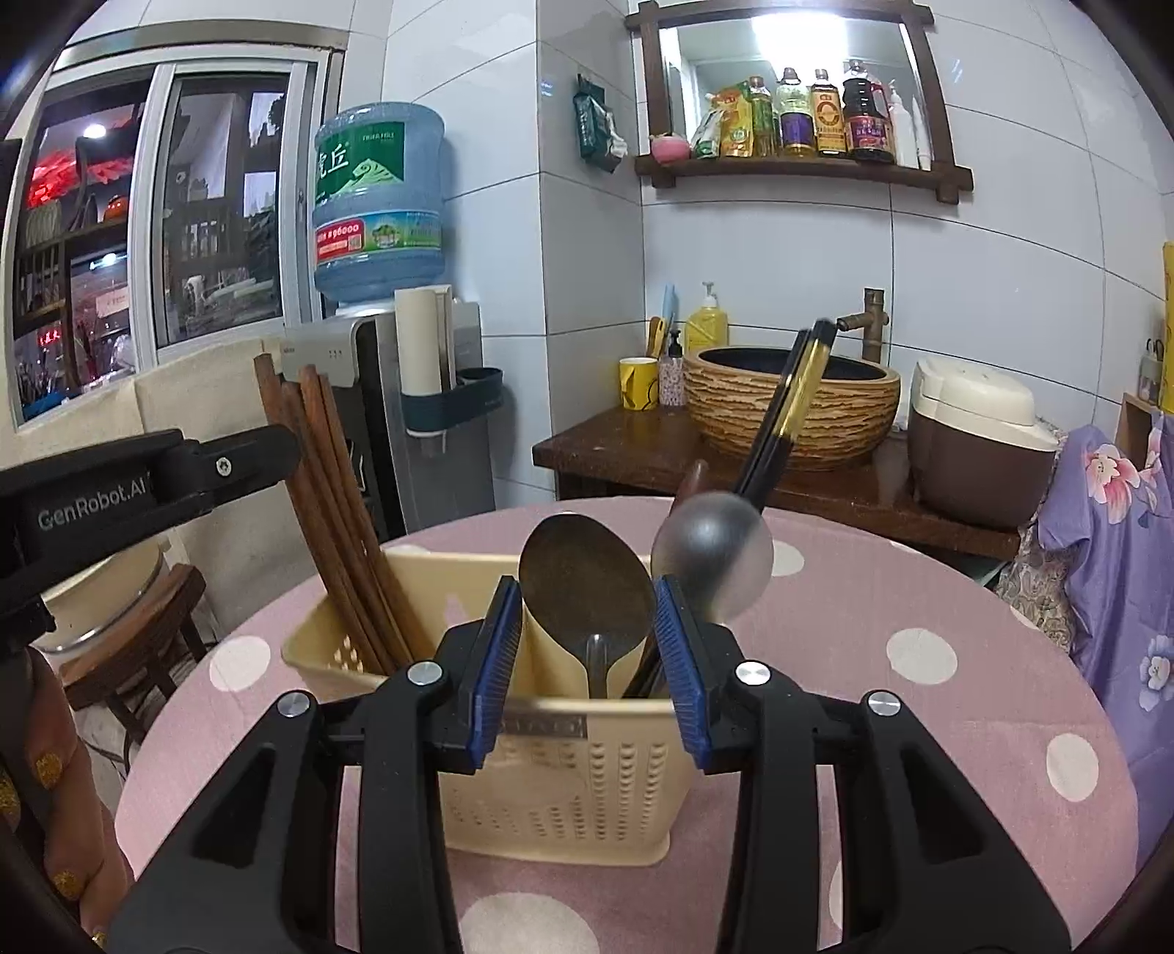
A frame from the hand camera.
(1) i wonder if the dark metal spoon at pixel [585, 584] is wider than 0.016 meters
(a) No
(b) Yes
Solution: b
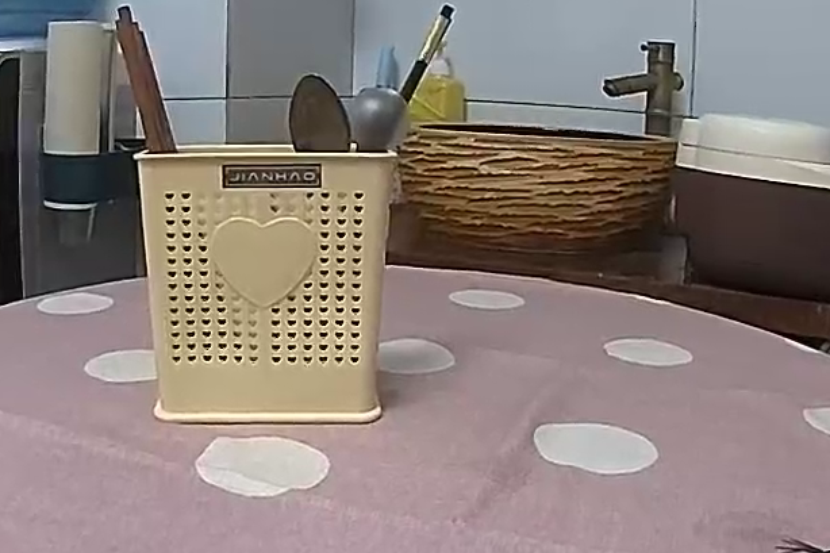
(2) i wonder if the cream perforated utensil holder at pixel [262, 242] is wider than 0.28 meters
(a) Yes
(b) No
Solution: b
